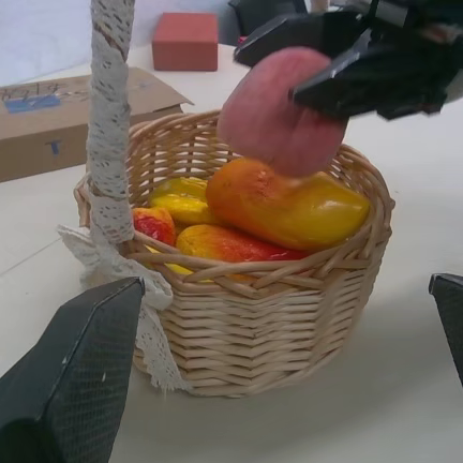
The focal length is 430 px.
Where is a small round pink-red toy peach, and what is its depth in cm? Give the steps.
Pixel: (279, 113)
Edge pixels: (264, 162), (315, 51)
Span in pixels = √((315 - 264)² + (162 - 51)²) = 122 px
Real span ≈ 5.4 cm
Depth = focal length × real span / span in pixels = 430 × 5.4 / 122 = 19.0 cm
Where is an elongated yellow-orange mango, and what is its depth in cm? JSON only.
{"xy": [287, 204], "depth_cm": 26.0}
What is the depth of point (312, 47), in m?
0.20
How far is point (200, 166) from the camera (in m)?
0.35
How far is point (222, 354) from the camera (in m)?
0.21
